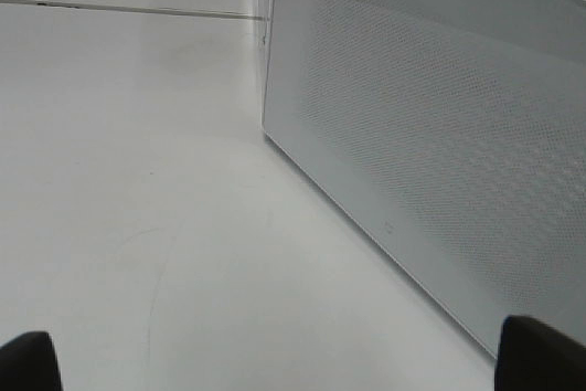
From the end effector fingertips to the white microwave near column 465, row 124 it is 260 mm.
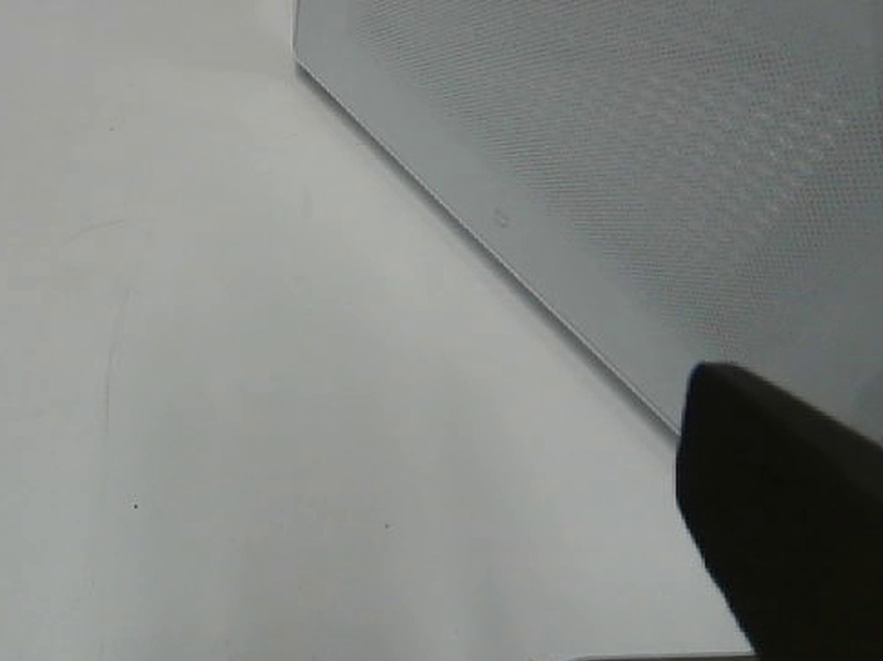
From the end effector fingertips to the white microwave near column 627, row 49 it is 259 mm.
